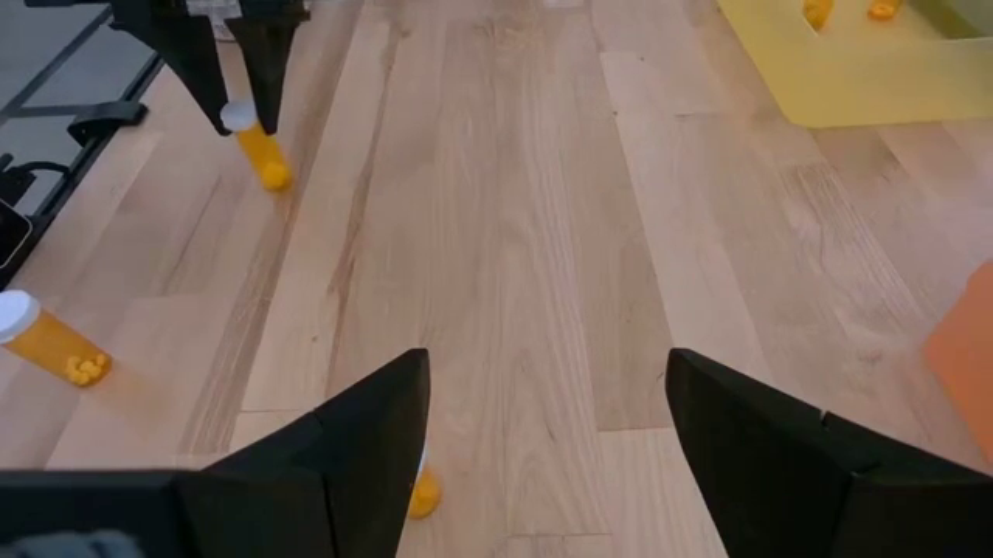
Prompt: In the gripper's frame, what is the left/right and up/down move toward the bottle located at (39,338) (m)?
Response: 0.238 m left; 0.057 m down

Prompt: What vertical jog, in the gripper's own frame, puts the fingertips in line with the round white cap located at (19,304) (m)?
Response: 0.038 m down

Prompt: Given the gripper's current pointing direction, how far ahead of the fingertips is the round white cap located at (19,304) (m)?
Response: 0.123 m

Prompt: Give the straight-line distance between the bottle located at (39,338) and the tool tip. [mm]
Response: 274 mm

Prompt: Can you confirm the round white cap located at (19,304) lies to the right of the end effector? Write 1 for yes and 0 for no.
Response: 0

